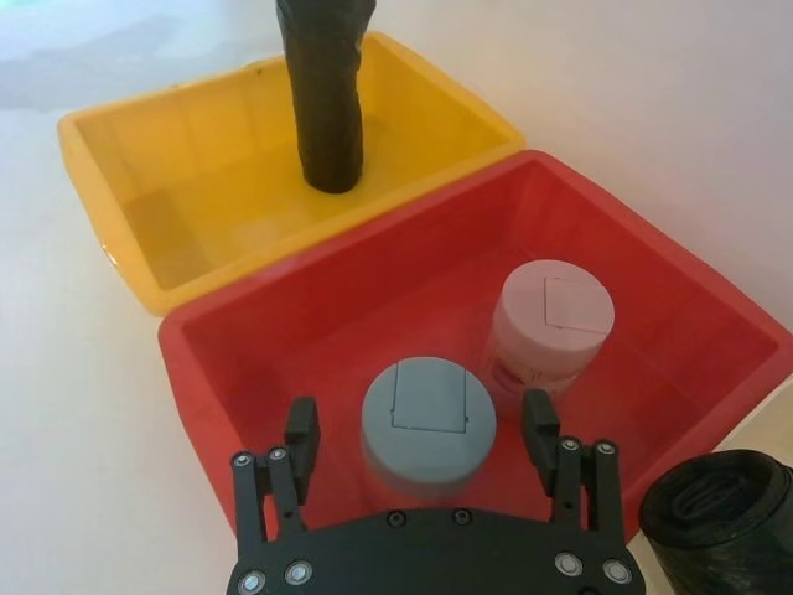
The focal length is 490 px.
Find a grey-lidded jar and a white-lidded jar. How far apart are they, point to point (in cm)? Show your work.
Grey-lidded jar: pixel (428, 423), depth: about 17.8 cm
White-lidded jar: pixel (550, 326), depth: about 20.9 cm
Gap in the image plane: about 6.4 cm
Depth gap = 20.9 - 17.8 = 3.1 cm
Total distance = sqrt(gap in the image plane^2 + depth gap^2) = sqrt(6.4^2 + 3.1^2) = 7.1 cm
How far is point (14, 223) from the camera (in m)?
0.341
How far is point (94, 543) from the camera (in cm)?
22.4
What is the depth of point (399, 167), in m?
0.385
